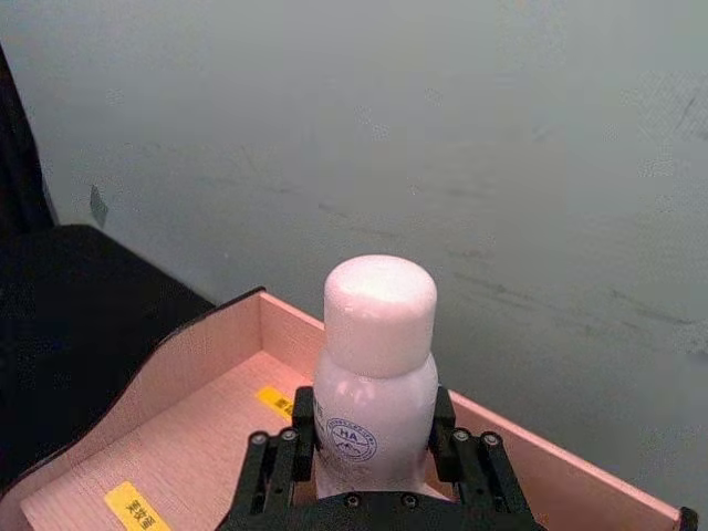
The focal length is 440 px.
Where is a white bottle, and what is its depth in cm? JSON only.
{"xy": [374, 386], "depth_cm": 12.6}
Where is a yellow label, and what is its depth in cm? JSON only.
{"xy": [131, 508], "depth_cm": 23.1}
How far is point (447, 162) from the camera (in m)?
0.29
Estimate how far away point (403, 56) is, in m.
0.28
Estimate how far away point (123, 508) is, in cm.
23.0
